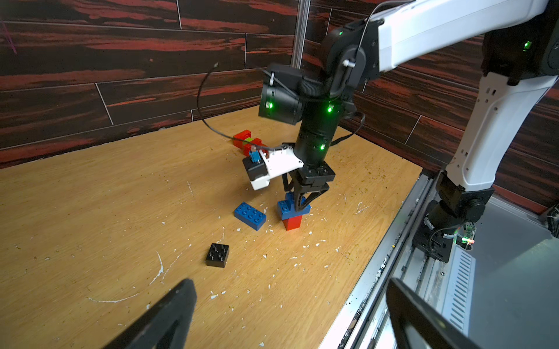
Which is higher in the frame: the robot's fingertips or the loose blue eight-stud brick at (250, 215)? the loose blue eight-stud brick at (250, 215)
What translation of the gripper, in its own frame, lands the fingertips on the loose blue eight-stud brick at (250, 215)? 7.4 cm to the left, 16.9 cm down and 27.1 cm forward
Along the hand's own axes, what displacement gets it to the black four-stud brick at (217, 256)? 11.7 cm to the left, 18.1 cm down and 18.2 cm forward
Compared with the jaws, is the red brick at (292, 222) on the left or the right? right
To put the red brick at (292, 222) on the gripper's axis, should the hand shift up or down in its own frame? down
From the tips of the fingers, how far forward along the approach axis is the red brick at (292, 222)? 26.4 cm
